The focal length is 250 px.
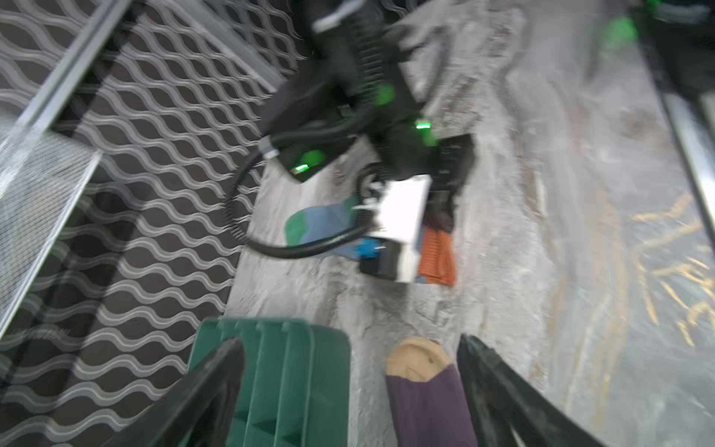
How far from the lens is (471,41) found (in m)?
0.394

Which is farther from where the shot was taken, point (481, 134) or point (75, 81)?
point (75, 81)

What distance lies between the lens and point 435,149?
9.22 inches

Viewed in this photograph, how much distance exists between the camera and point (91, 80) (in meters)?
0.493

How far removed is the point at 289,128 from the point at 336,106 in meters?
0.042

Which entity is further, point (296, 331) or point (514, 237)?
point (296, 331)

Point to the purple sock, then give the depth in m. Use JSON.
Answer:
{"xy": [429, 403], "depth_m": 0.253}

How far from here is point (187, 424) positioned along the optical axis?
66 millimetres

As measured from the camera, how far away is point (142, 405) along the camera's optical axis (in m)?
0.490

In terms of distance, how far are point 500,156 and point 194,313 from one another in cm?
66.3

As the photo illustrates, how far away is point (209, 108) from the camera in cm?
65.8

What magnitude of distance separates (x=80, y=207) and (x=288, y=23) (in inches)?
22.97

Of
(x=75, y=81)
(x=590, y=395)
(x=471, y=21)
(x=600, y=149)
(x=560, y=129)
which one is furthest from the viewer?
(x=75, y=81)

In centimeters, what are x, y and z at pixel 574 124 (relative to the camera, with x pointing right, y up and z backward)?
(23.5, 8.4, -26.3)

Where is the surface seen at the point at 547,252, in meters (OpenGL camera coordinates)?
(0.189, -0.038, -0.241)

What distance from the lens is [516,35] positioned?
1.129ft

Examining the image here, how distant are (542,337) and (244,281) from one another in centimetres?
54.3

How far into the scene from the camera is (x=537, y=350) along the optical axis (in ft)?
0.728
